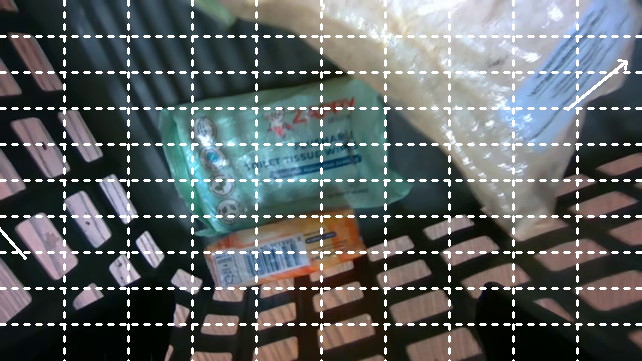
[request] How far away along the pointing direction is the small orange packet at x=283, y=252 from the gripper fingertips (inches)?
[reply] 2.1 inches
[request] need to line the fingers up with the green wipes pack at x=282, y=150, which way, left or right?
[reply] left
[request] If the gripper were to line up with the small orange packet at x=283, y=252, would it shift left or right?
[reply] left
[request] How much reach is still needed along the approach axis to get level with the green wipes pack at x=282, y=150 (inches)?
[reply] 3.5 inches
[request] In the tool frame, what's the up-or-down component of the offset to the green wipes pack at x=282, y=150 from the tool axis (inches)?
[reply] 0.5 inches up
